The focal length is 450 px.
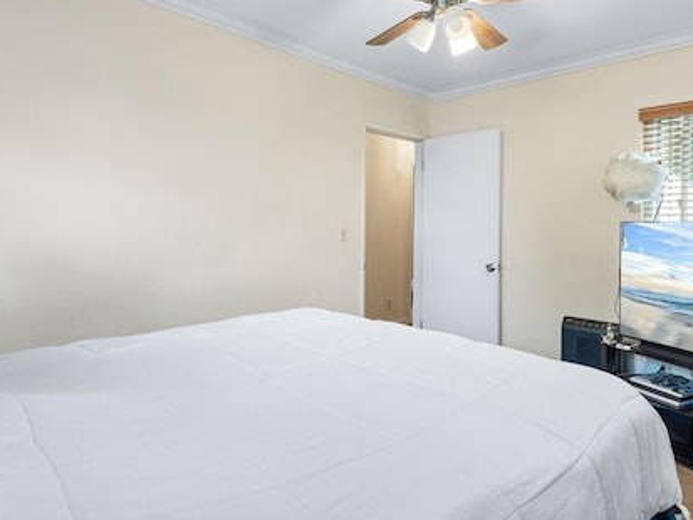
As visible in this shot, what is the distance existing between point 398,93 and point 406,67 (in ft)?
1.33

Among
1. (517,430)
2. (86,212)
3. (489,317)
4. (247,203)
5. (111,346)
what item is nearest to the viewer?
(517,430)

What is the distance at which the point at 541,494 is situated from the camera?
854 mm

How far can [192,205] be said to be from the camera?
279 centimetres

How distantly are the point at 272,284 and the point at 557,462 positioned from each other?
246 cm

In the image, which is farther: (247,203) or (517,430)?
(247,203)

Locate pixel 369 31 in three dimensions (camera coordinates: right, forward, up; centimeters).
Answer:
(16, 284, 149)

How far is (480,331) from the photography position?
150 inches

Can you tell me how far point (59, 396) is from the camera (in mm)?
1289

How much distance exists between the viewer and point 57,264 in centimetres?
238

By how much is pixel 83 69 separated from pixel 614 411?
2.75 meters

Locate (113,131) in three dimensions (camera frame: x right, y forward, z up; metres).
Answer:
(-1.22, 2.49, 0.69)

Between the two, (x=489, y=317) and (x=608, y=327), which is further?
(x=489, y=317)

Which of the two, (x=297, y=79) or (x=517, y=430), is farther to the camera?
(x=297, y=79)

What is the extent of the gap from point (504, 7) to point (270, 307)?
238cm

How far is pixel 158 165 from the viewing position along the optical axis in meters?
2.65

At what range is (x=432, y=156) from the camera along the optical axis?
4.12 m

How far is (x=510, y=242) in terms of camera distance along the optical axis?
3569mm

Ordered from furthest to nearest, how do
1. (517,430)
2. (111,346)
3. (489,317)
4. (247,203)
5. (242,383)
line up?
(489,317), (247,203), (111,346), (242,383), (517,430)

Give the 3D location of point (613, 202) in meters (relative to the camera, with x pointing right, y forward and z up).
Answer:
(1.87, 2.93, 0.41)

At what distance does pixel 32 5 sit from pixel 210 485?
8.09ft

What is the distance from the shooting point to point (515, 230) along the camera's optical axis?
3.53 m

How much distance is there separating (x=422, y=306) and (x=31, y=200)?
308 centimetres
